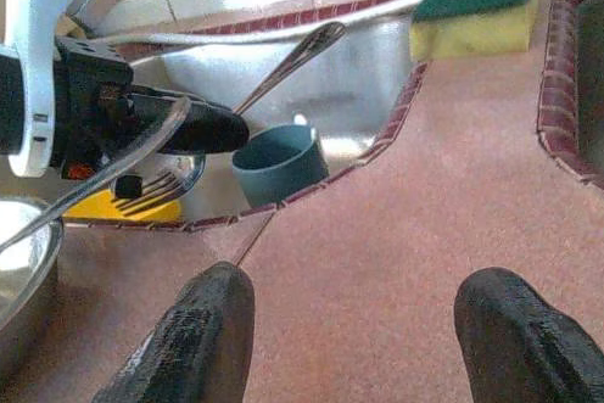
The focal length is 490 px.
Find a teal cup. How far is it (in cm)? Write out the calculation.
Pixel: (274, 150)
Edge pixels: (239, 182), (318, 143)
Size in pixels = sqrt((318 - 239)^2 + (182 - 143)^2) = 88 px
True size ≈ 7.5 cm
Distance = focal length * true size / size in pixels = 490 * 7.5 / 88 = 41.8 cm
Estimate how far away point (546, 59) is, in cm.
26.0
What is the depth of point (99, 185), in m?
0.189
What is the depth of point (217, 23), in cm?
54.7
